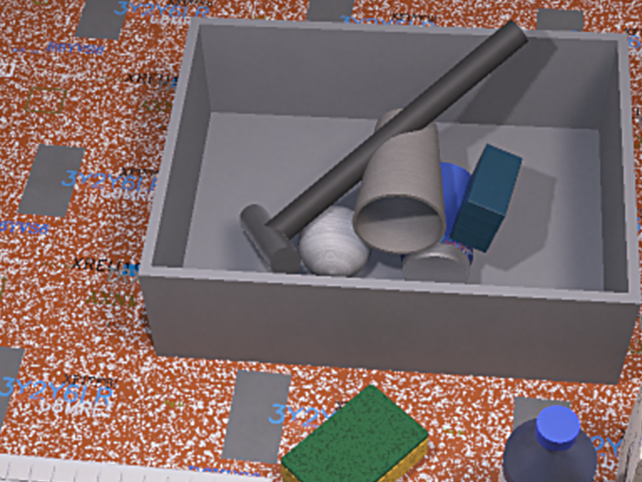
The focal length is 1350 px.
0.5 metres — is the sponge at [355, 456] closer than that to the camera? no
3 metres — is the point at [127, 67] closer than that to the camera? yes
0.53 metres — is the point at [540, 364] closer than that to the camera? no
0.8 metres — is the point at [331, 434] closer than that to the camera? no
